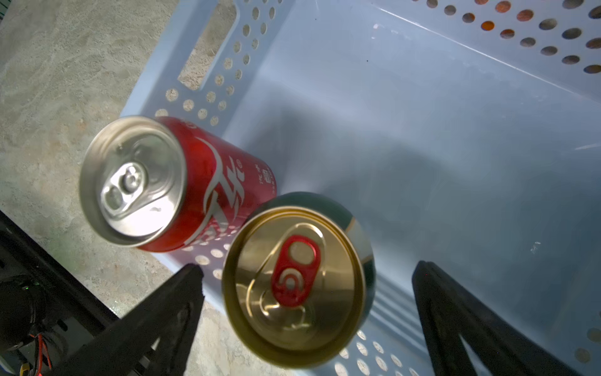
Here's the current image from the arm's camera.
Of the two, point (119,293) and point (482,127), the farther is point (119,293).
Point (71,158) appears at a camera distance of 0.243 m.
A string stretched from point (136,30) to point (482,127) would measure 0.387 m.
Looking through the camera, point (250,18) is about 0.182 m away.
